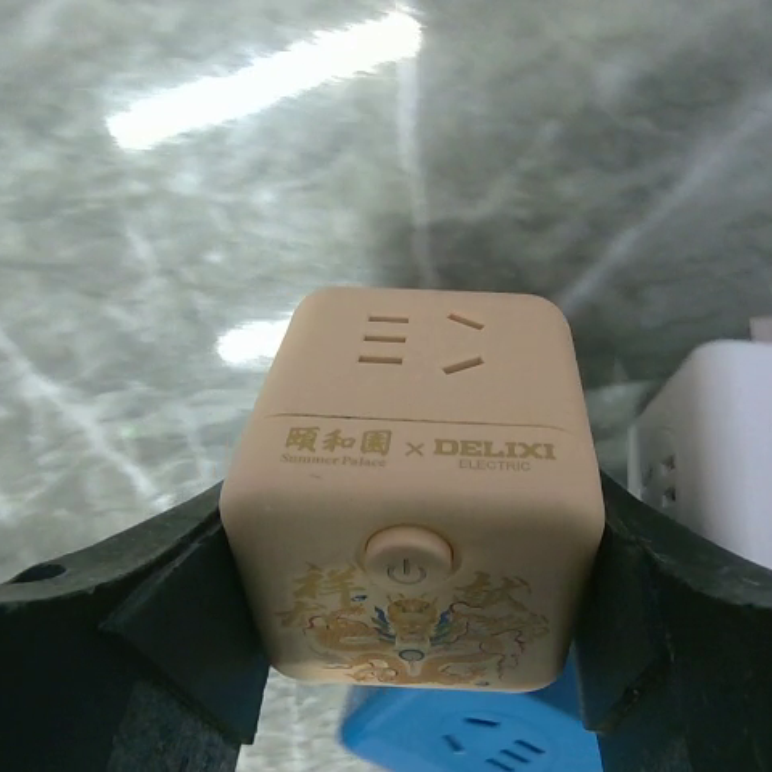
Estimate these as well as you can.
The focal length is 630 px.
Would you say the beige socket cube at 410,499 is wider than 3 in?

No

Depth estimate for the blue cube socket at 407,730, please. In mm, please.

Roughly 156 mm

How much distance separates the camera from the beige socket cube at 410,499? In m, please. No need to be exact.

Roughly 0.09 m

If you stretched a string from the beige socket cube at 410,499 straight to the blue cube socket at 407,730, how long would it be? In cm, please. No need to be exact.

Roughly 10 cm

